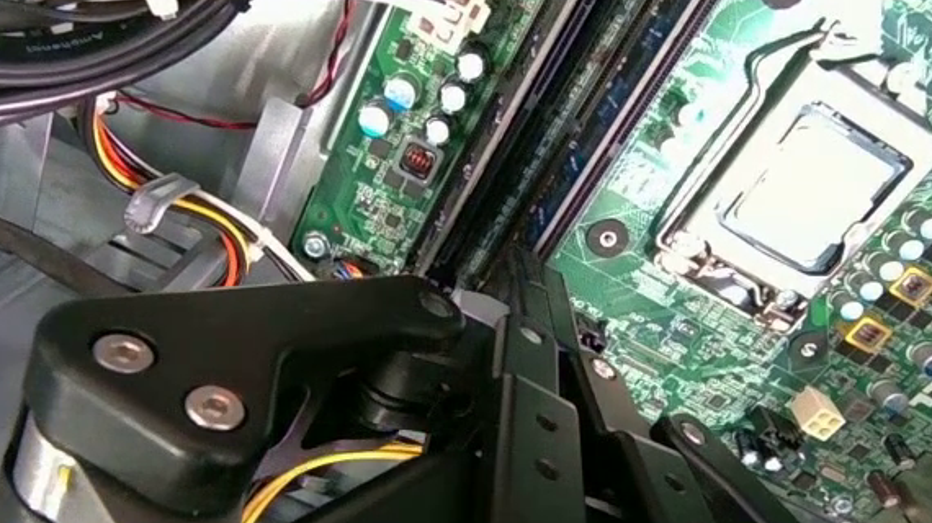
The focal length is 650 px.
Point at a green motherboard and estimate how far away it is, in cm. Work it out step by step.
Pixel: (370, 206)
Edge pixels: (367, 70), (477, 127)
Span in the image = √((477 − 367)² + (127 − 70)²) = 124 px
Actual span ≈ 3.2 cm
Distance from the camera = focal length × actual span / span in the image = 650 × 3.2 / 124 = 16.8 cm
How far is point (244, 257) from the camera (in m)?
0.173
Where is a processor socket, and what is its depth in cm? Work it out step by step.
Pixel: (821, 151)
Edge pixels: (730, 305), (873, 59)
Span in the image = √((873 − 730)² + (305 − 59)²) = 285 px
Actual span ≈ 7.2 cm
Distance from the camera = focal length × actual span / span in the image = 650 × 7.2 / 285 = 16.4 cm
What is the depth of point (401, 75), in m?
0.162
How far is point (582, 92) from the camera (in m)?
0.162
